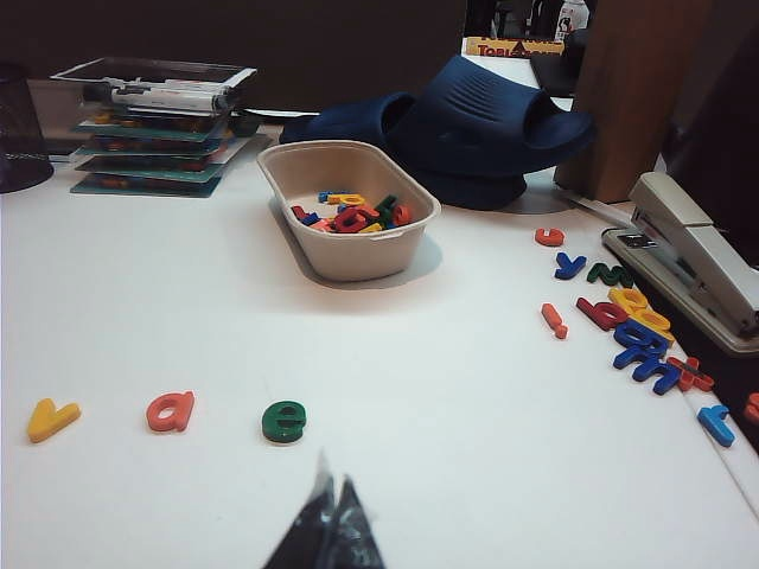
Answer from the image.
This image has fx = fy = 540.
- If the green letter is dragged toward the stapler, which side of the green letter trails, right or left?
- left
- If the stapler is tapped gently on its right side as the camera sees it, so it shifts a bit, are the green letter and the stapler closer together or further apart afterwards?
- closer together
